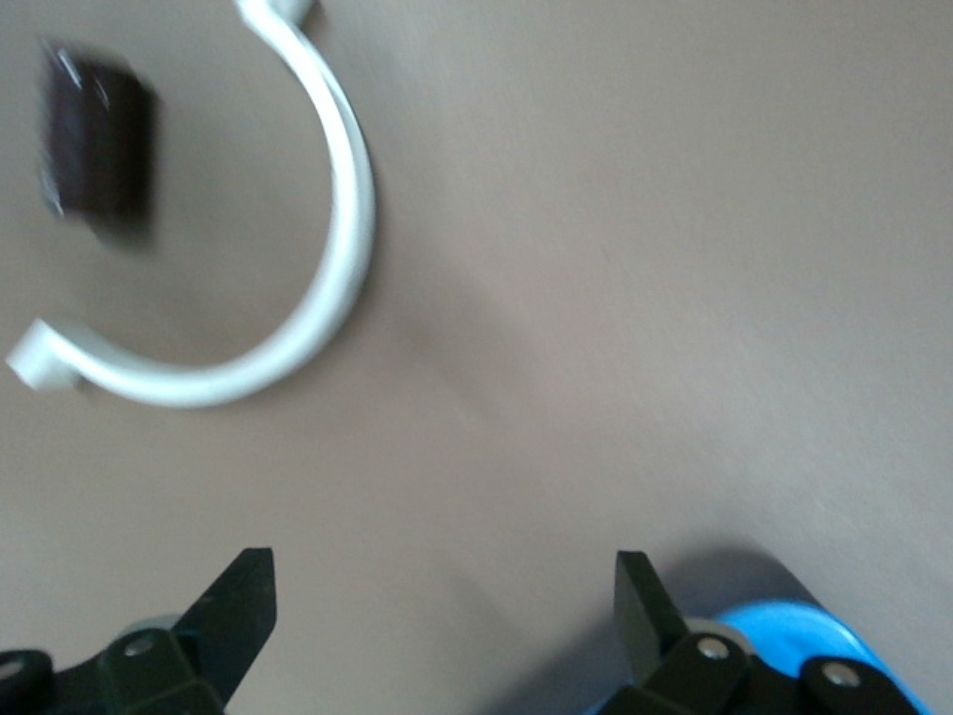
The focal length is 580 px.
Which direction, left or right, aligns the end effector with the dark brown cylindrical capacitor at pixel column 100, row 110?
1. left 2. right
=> 1
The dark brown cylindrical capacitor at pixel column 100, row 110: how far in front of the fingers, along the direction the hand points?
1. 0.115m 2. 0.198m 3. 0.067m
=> 3
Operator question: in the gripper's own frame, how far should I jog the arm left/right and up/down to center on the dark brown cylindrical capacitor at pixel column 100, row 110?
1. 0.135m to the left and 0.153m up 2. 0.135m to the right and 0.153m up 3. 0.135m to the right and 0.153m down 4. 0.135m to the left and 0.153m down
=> 1
